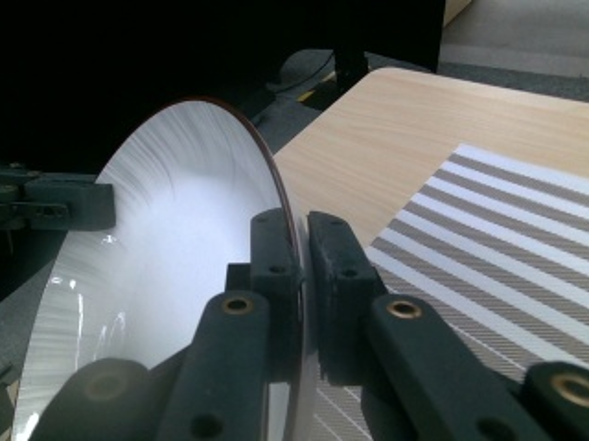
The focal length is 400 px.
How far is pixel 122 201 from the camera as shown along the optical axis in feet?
0.619

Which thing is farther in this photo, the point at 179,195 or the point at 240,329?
the point at 179,195

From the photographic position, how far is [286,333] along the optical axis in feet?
0.250

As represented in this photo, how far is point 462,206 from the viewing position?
0.332 meters

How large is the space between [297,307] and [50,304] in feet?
0.534

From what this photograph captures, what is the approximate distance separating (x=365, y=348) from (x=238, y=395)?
3.5 cm

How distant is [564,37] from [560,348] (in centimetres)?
172.0

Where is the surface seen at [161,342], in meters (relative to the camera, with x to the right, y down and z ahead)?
(-0.061, 0.056, 0.178)

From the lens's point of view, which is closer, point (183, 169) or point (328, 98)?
point (183, 169)

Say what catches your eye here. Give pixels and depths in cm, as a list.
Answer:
- plate (175, 267): 17.8 cm

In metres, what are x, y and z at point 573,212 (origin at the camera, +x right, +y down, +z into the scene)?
(0.201, -0.006, 0.306)

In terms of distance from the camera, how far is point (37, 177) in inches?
7.68

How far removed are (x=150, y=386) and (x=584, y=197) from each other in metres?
0.350

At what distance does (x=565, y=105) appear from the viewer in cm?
38.0

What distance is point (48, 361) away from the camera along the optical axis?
177 millimetres

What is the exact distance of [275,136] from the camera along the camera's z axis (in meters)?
1.562

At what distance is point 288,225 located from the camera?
9.8 cm

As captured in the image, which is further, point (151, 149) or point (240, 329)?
point (151, 149)
